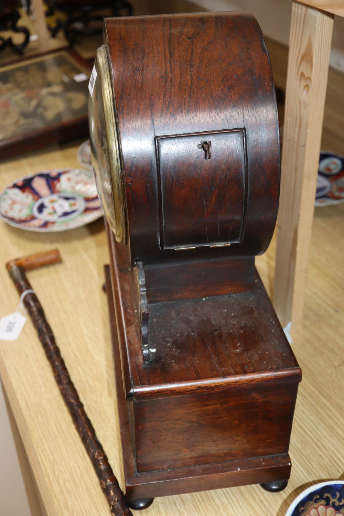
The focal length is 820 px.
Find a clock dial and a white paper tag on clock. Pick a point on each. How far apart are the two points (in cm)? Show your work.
Clock dial: pixel (107, 148), depth ≈ 69.0 cm
White paper tag on clock: pixel (92, 80), depth ≈ 73.1 cm
Offset in the image plane ≈ 6.8 cm
Depth offset = 73.1 - 69.0 = 4.1 cm
Straight-line distance = √(offset in the image plane² + depth offset²) = √(6.8² + 4.1²) = 7.9 cm
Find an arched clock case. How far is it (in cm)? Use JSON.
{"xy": [190, 250], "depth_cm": 71.2}
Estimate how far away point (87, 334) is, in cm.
94.7
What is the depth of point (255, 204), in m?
0.69
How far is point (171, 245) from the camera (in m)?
0.70
